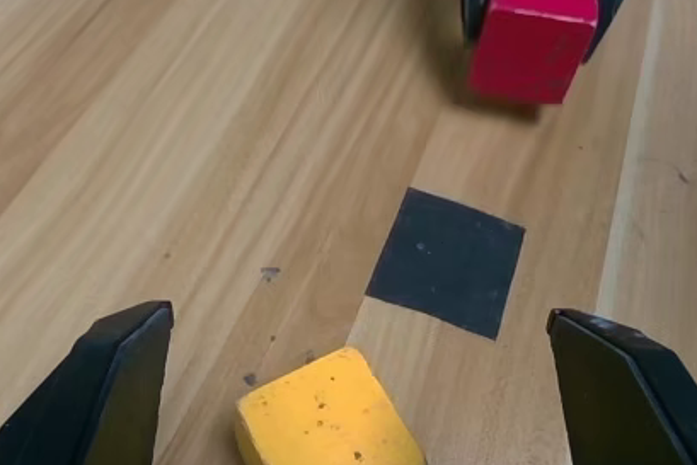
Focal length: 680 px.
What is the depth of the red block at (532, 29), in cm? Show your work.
Physical size ≈ 4.2 cm
Edge pixels: (486, 18), (589, 44)
Size in the image = √((589 − 486)² + (44 − 18)²) = 106 px
Distance = focal length × physical size / size in the image = 680 × 4.2 / 106 = 26.9 cm
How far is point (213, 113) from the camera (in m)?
0.29
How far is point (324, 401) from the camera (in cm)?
18.2
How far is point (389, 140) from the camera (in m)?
0.29
